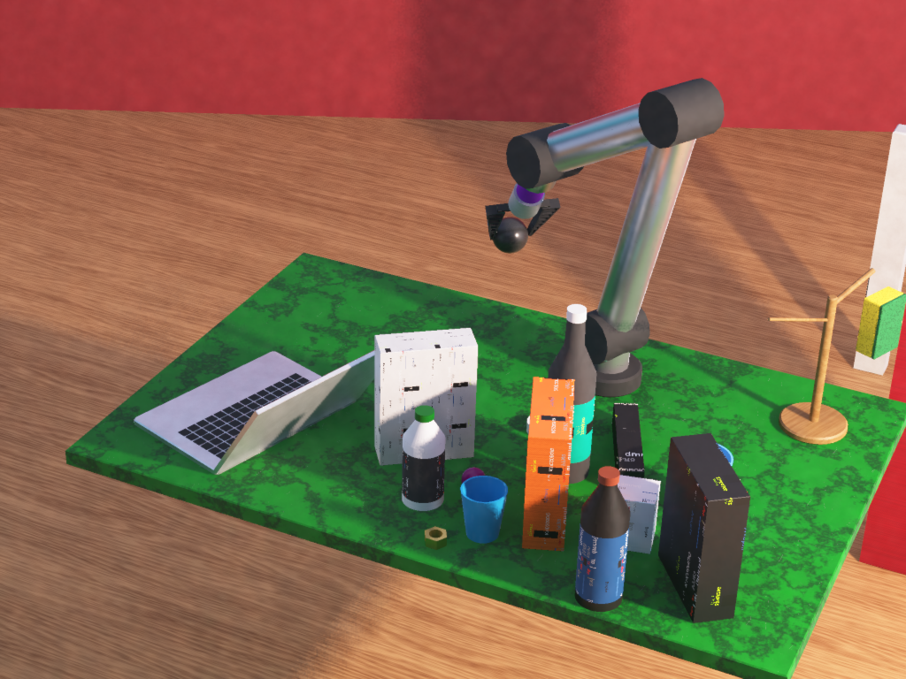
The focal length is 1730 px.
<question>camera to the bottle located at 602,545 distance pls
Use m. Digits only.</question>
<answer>2.44</answer>
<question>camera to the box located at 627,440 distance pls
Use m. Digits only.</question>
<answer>2.81</answer>
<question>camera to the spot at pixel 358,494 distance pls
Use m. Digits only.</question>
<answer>2.74</answer>
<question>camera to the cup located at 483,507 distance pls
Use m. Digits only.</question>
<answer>2.59</answer>
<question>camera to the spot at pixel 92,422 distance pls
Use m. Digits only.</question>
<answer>4.32</answer>
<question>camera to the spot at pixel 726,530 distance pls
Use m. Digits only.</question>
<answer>2.41</answer>
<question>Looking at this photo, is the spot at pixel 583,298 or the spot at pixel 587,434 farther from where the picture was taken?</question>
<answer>spot at pixel 583,298</answer>
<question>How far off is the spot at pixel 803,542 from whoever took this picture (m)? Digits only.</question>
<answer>2.66</answer>
